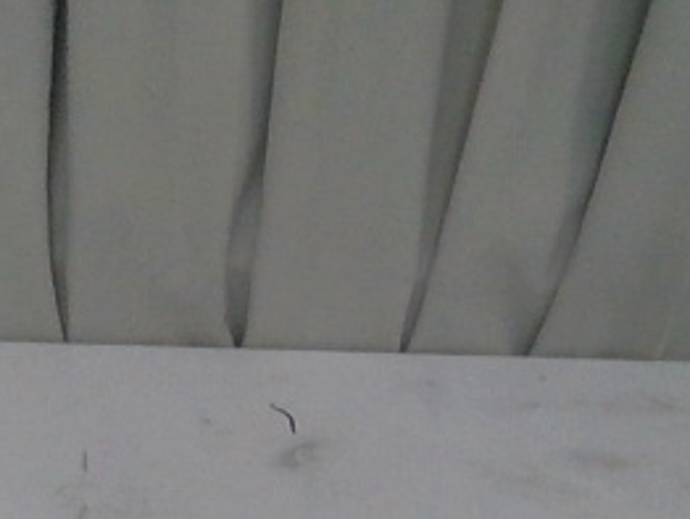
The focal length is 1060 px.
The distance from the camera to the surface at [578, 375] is 71.6 cm.
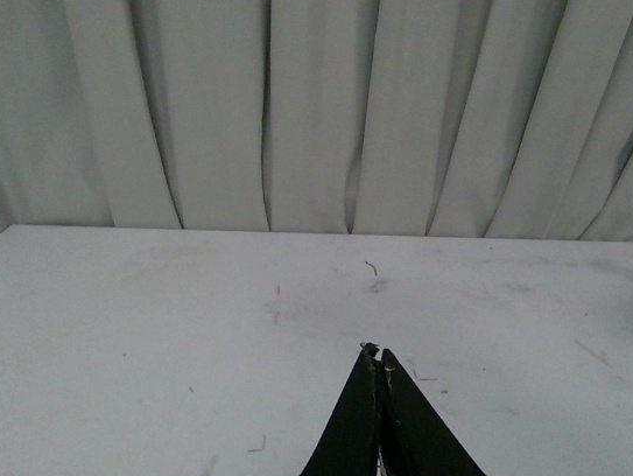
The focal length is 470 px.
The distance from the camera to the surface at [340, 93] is 53.7 cm.
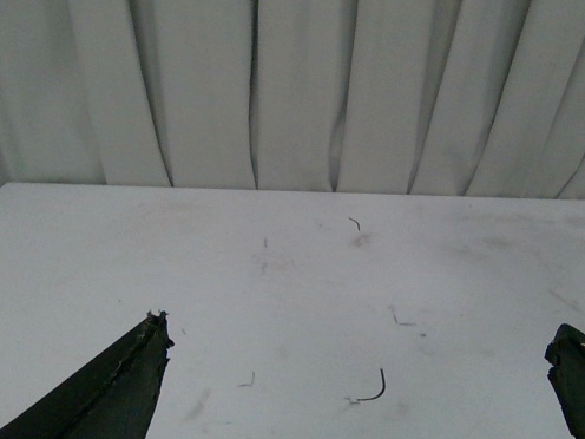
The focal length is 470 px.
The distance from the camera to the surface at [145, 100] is 60.5 cm.
